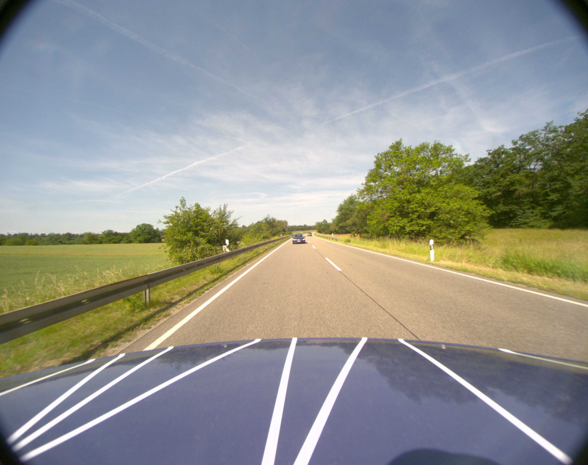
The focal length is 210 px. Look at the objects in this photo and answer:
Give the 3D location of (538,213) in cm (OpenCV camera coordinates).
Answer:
(5574, -483, 4725)

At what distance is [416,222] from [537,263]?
15621mm

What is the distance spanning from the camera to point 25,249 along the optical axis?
4576 centimetres

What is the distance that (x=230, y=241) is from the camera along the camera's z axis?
19.0 m

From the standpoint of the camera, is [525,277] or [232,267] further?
[232,267]

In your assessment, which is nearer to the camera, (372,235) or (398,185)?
(398,185)

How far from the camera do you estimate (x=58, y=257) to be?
121ft

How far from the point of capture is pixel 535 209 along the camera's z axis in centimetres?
4825

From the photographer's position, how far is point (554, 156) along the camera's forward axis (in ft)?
138

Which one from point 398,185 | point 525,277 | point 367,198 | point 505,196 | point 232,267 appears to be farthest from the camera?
point 505,196

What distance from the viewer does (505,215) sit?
51452 millimetres

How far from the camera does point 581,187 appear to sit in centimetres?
3105

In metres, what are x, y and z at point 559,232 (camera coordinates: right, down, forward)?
(42.39, -0.30, 33.04)

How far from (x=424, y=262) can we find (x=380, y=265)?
2.29 metres

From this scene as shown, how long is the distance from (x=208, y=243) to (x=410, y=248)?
16395mm

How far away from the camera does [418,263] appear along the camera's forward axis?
10.1 metres

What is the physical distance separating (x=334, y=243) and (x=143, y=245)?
217ft

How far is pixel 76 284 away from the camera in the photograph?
1662 centimetres

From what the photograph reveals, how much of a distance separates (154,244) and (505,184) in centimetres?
9938

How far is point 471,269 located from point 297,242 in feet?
70.4

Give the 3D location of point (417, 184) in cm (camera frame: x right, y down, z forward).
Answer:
(1420, -583, 2395)

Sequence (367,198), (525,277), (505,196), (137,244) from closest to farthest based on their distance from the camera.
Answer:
(525,277), (367,198), (505,196), (137,244)

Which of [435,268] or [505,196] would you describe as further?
[505,196]
